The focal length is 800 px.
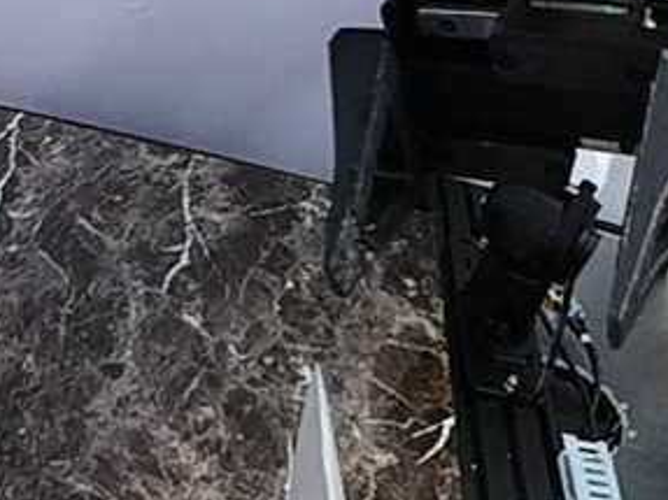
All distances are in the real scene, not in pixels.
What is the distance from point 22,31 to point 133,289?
13.76 inches

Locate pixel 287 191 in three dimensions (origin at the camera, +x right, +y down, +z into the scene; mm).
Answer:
(-43, -53, 732)

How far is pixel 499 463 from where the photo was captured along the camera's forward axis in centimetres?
53.7

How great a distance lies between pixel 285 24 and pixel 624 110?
0.545 metres

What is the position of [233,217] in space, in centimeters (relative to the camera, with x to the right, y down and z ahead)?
(-8.5, -2.8, 67.6)

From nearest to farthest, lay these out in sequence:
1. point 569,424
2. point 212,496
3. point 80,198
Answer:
point 212,496 → point 569,424 → point 80,198

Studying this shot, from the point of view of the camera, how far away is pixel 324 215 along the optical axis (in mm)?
720

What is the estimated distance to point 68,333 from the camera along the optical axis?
1.709ft

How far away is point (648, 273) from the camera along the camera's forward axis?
19.7 centimetres

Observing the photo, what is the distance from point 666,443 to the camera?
1.970ft

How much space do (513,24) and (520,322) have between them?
1.390 feet

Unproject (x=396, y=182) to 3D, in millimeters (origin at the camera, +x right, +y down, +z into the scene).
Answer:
(21, -22, 264)

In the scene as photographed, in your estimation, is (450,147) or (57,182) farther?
(57,182)

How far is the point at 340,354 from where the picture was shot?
1.906 ft

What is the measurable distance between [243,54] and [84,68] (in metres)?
0.164

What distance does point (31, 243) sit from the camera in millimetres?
581

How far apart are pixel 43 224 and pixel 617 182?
0.436 metres

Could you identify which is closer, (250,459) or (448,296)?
(250,459)

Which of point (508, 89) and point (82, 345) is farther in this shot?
point (82, 345)

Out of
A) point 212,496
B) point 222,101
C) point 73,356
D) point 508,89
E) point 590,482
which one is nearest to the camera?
point 508,89

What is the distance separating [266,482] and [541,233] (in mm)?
260

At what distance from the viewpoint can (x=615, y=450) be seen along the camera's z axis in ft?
1.896

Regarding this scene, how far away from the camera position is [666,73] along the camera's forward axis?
0.206 meters
